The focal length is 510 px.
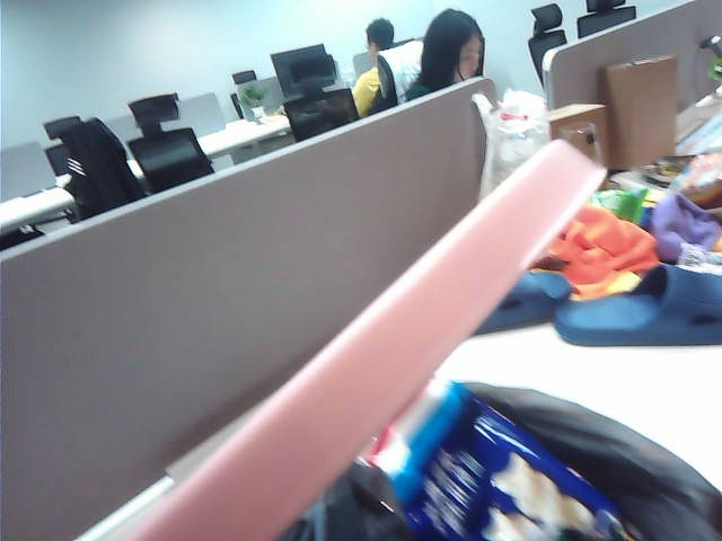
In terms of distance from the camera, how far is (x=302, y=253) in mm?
729

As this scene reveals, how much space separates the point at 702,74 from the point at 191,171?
2905 mm

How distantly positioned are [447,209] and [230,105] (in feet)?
16.278

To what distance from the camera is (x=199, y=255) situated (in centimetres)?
62.6

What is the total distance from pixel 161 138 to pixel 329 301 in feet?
10.055

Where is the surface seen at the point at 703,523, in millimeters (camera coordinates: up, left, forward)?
(-93, -123, 188)

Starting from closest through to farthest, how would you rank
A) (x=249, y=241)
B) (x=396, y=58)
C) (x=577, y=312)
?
(x=249, y=241) < (x=577, y=312) < (x=396, y=58)

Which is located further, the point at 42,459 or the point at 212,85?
the point at 212,85

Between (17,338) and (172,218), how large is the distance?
0.196 meters

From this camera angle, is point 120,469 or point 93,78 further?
point 93,78

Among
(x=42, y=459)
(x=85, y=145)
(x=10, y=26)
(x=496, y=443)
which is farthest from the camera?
(x=10, y=26)

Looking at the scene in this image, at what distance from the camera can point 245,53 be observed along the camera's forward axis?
5306 millimetres

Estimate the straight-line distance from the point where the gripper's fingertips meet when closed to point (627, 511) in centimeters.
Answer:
17.6

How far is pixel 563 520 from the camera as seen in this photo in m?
0.212

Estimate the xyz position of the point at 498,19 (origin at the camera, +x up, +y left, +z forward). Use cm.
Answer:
(223.5, -112.7, 455.1)

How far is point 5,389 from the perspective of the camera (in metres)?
0.515

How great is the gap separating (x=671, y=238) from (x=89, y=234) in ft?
2.813

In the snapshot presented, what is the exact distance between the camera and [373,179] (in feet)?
2.605

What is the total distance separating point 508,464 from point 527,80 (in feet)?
15.984

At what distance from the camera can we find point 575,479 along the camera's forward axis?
0.235m

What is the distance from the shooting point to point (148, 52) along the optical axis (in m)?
4.890

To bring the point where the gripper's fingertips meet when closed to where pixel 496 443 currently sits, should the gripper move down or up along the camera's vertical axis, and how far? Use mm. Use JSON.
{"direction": "down", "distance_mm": 49}

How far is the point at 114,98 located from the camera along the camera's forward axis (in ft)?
15.648

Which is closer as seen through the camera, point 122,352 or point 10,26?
point 122,352

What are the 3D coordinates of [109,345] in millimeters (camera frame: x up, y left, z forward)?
(-82, 292, 576)

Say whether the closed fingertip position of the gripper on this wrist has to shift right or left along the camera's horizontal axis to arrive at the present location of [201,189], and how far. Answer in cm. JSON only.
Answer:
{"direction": "left", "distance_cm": 19.3}

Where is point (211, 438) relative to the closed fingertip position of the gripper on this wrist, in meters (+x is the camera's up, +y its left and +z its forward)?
(-0.182, 0.200, 0.582)
